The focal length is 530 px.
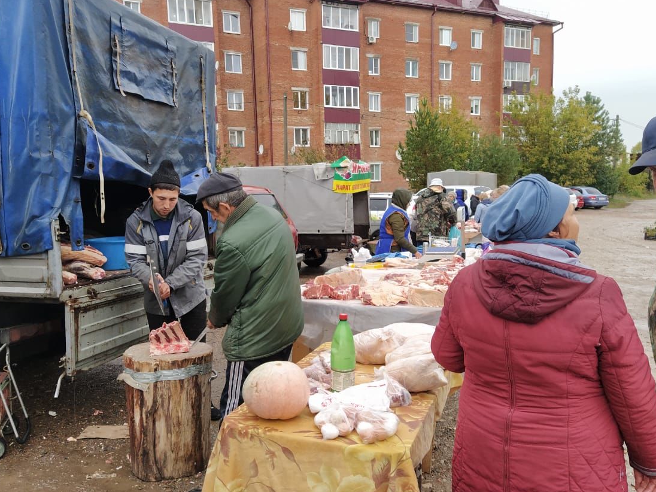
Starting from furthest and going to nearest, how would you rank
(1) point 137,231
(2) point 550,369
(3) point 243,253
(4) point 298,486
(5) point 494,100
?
(5) point 494,100 → (1) point 137,231 → (3) point 243,253 → (4) point 298,486 → (2) point 550,369

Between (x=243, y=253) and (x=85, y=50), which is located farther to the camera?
(x=85, y=50)

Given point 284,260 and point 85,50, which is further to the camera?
point 85,50

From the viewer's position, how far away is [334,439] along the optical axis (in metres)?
2.21

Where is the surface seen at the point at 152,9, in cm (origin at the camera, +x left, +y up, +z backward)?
(1064, 1427, -3232)

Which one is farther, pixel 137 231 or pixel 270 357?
pixel 137 231

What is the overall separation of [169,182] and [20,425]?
237 centimetres

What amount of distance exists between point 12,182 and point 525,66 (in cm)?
4576

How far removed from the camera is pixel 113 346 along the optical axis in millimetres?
4351

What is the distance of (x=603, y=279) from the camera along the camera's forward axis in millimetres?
1804

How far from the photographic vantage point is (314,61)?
118ft

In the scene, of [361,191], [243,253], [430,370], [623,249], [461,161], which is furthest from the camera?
[461,161]

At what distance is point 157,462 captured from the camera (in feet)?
11.9

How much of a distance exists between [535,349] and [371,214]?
1495cm

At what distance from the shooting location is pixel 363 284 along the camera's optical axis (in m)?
4.95

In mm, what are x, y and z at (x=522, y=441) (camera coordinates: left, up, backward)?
(-672, -678, -1853)

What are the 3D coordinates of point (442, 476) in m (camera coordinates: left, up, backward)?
(-0.81, -1.64, -3.79)

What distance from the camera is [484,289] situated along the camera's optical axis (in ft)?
6.17

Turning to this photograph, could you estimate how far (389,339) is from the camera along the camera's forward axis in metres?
3.15

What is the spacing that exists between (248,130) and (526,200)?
35.0 metres

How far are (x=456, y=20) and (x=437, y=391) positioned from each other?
140 ft

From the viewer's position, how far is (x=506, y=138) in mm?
40641

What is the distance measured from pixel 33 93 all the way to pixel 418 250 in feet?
17.3
